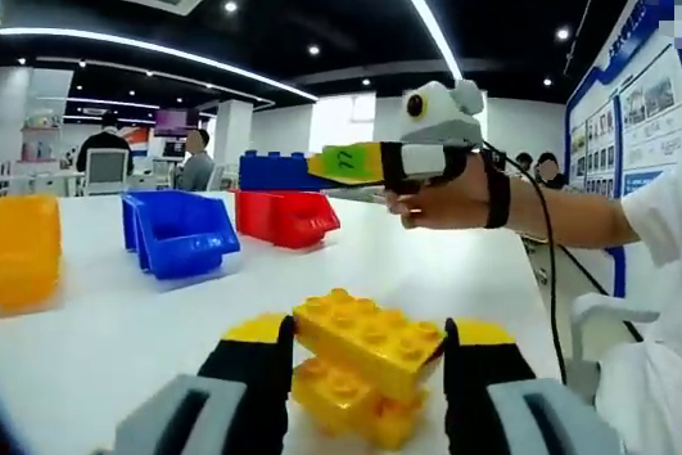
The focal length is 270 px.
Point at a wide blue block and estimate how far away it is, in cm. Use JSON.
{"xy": [265, 172], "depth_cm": 16.0}
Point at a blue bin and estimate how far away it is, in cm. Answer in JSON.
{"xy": [199, 237], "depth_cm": 25.1}
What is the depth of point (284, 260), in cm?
34.2
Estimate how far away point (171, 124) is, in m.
2.646
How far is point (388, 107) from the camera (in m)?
5.135
